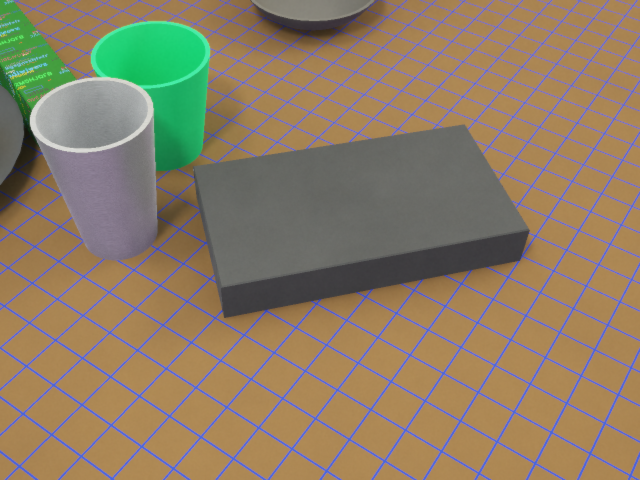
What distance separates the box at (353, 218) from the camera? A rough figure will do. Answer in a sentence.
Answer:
Judging by eye, the box at (353, 218) is 490 mm from the camera.
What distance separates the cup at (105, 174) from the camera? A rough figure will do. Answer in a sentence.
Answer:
Judging by eye, the cup at (105, 174) is 438 mm from the camera.
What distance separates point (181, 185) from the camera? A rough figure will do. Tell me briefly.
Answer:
Judging by eye, point (181, 185) is 551 mm from the camera.
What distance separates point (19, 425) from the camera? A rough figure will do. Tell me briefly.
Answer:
Judging by eye, point (19, 425) is 420 mm from the camera.
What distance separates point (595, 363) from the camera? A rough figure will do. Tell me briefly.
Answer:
Judging by eye, point (595, 363) is 456 mm from the camera.
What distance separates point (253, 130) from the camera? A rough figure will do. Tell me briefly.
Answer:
Judging by eye, point (253, 130) is 594 mm from the camera.
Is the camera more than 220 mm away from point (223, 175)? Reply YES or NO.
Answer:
YES.
